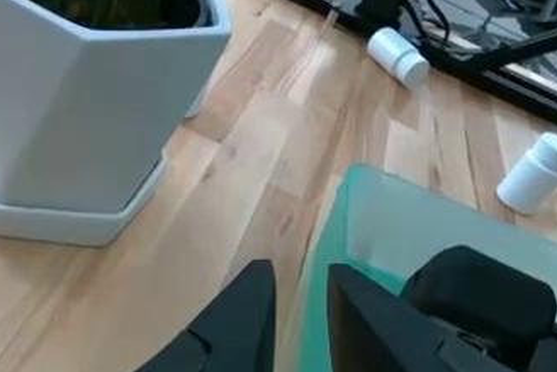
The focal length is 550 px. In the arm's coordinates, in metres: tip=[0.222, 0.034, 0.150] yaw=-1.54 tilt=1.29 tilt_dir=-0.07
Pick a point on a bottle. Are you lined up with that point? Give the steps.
Bottle: at (542, 169)
Where the gripper would land if it went straight down: below the image
Gap right in the image: about 0.286 m
Gap up in the image: about 0.318 m
Image right, in the arm's axes = (cos(yaw), sin(yaw)) = (cos(-1.54), sin(-1.54)) = (0.031, -1.000)
Image up, in the arm's axes = (-sin(yaw), cos(yaw)) = (1.000, 0.031)
Move = gap right * image right + gap up * image up = 0.286 * (0.031, -1.000) + 0.318 * (1.000, 0.031) = (0.327, -0.276) m
Target = tip + move = (0.222, 0.034) + (0.327, -0.276) = (0.549, -0.242) m
Length of the move = sqrt(0.327^2 + (-0.276)^2) = 0.428 m
Lined up (within 0.02 m)? 0.428 >= 0.02, so no
